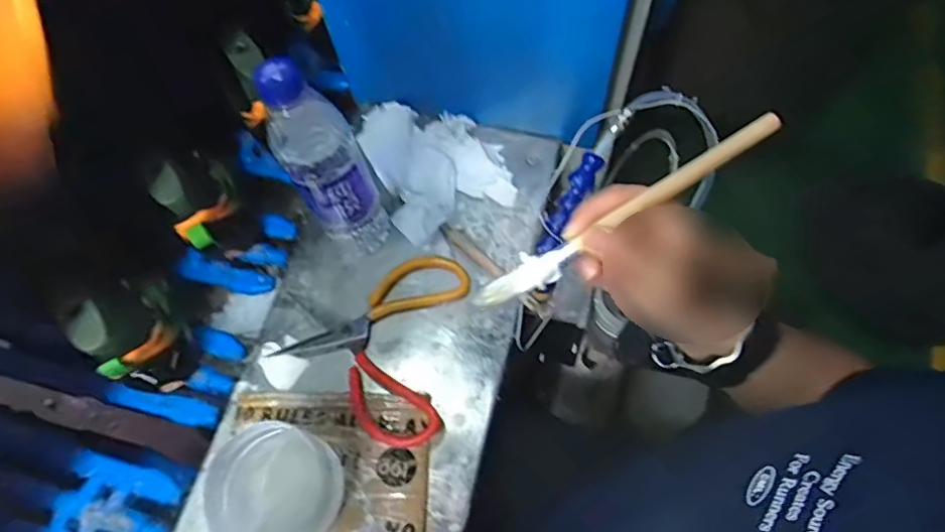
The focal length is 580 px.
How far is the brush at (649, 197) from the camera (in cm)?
32.5
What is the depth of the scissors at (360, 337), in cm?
55.1
